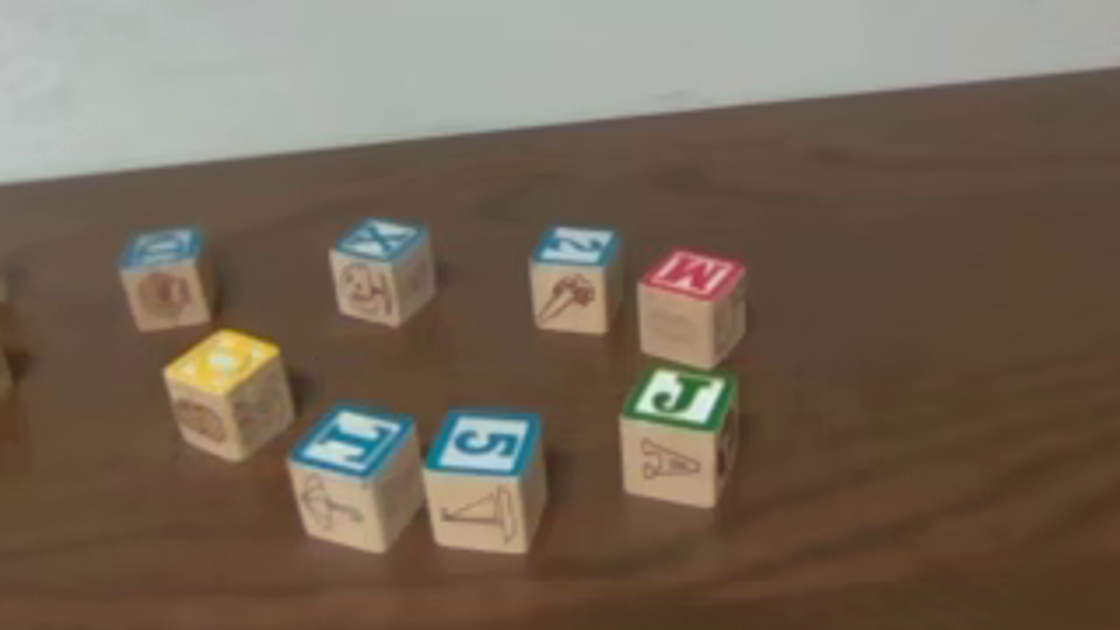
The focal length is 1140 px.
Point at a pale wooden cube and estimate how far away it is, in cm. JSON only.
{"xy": [229, 390], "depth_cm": 37.6}
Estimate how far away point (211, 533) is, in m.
0.361
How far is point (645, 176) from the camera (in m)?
0.557
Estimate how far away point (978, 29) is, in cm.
61.9
